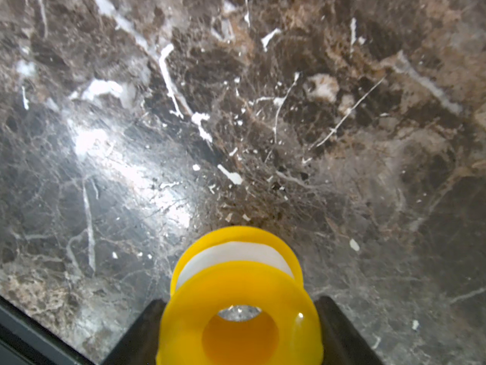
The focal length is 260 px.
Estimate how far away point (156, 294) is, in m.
0.141
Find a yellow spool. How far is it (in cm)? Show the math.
Position in the image: (260, 355)
Opposite edges: (164, 311), (315, 311)
Size in pixels = 315 - 164 = 151 px
True size ≈ 4.6 cm
Depth = focal length * true size / size in pixels = 260 * 4.6 / 151 = 7.9 cm
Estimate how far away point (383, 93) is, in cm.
12.6
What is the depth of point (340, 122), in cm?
12.7
